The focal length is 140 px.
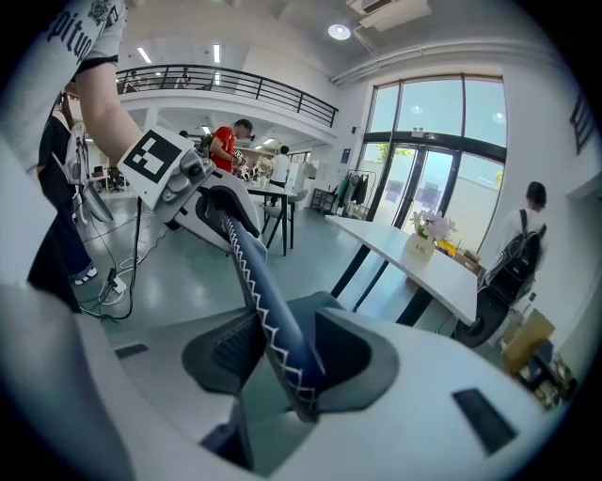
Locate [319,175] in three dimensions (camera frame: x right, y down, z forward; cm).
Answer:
(86.2, -225.1, 470.6)

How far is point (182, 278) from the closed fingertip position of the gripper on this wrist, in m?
1.387

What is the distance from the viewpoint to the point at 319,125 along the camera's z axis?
3.693 metres

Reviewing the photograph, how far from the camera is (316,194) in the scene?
488.4 cm

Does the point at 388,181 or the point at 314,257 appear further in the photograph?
the point at 388,181

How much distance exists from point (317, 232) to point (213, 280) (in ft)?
6.839

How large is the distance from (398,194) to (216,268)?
3931mm

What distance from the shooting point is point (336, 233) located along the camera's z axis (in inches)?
119.38

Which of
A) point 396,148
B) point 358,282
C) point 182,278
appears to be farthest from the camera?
point 396,148

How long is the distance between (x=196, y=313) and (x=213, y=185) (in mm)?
1070

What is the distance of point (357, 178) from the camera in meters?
3.478

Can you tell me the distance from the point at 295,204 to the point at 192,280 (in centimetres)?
136.2

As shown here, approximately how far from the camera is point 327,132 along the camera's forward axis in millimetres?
3924

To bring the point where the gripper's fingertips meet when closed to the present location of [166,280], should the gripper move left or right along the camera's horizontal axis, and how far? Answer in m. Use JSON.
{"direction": "left", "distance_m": 1.112}

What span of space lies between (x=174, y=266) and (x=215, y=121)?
4840 mm

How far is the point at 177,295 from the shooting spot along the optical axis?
877mm

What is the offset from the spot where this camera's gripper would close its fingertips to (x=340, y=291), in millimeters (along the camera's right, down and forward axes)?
(292, 283, 735)

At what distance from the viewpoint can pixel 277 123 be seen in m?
3.346

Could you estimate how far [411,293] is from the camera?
1563 mm

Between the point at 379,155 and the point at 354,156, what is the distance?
0.733 metres

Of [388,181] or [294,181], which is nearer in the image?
[388,181]

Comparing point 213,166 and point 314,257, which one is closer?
point 213,166

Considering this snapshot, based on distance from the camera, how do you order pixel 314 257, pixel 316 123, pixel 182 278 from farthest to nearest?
pixel 316 123 > pixel 314 257 > pixel 182 278

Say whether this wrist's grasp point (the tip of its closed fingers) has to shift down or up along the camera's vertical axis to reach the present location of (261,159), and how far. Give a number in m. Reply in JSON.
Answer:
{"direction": "up", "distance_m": 0.867}

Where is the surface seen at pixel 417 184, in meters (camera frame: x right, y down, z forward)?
(2.755, -1.225, 2.486)

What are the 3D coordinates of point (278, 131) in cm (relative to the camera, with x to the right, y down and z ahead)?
(-54.3, -364.6, 413.2)

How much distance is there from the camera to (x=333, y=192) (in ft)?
14.068
